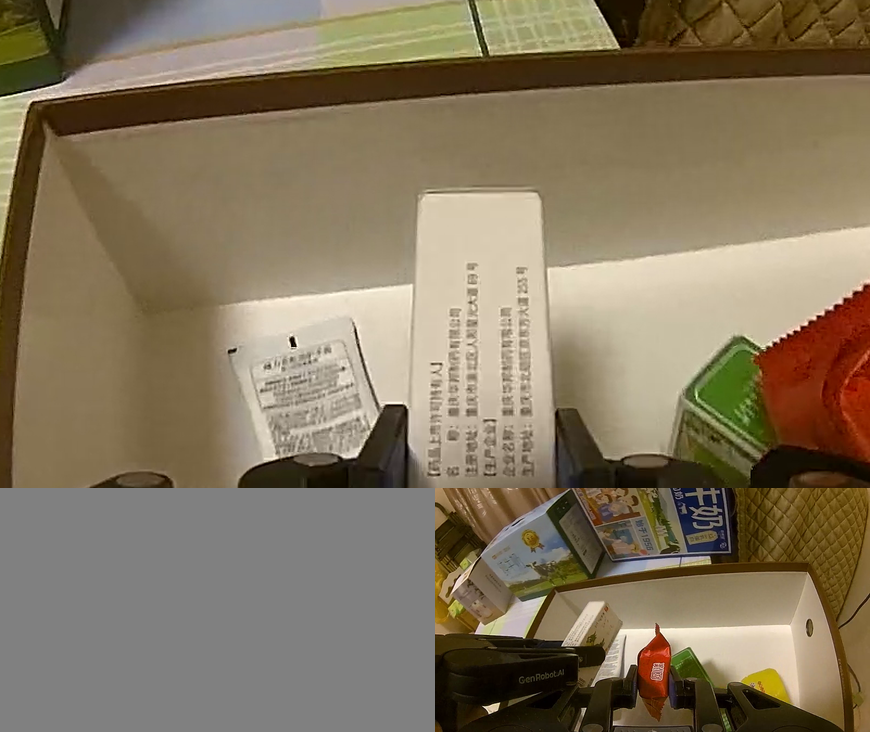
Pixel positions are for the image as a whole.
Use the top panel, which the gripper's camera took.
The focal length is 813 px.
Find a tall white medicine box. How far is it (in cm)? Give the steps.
Location: (479, 367)
Edges: (411, 419), (554, 417)
Apparent size = √((554 − 411)² + (419 − 417)²) = 143 px
Actual size ≈ 2.5 cm
Distance from the camera = focal length × actual size ÷ apparent size = 813 × 2.5 ÷ 143 = 14.2 cm
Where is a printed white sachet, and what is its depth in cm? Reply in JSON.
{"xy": [305, 399], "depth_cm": 27.1}
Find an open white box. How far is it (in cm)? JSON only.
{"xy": [616, 171], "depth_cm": 25.7}
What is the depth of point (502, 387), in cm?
14.2
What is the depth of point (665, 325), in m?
0.30
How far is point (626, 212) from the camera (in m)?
0.28
